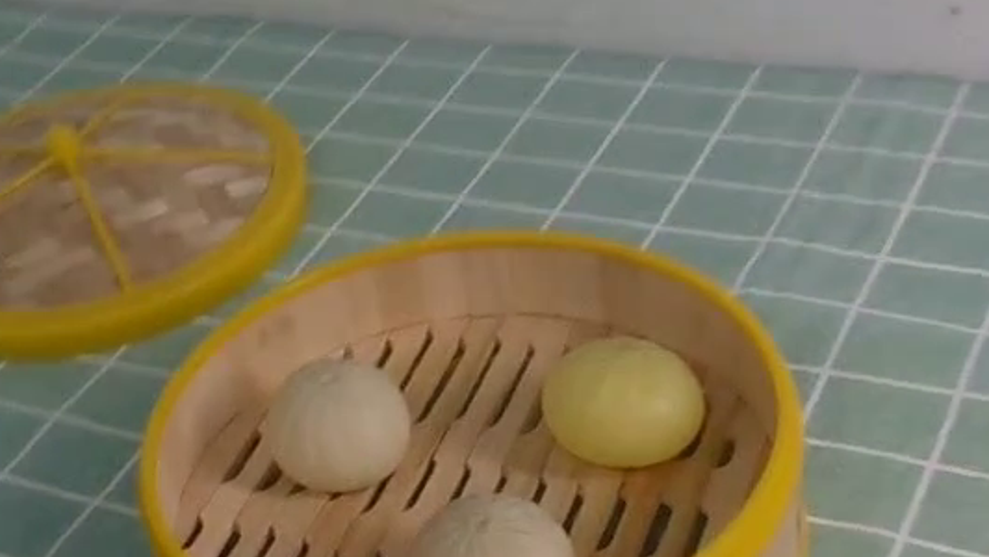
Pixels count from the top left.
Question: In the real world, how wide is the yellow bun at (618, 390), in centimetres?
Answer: Best guess: 5.4 centimetres.

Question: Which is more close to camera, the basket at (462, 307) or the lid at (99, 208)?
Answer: Pretty sure it's the basket.

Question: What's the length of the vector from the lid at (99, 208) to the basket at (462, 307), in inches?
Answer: It's about 8.1 inches.

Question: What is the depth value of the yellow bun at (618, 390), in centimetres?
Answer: About 56.1 centimetres.

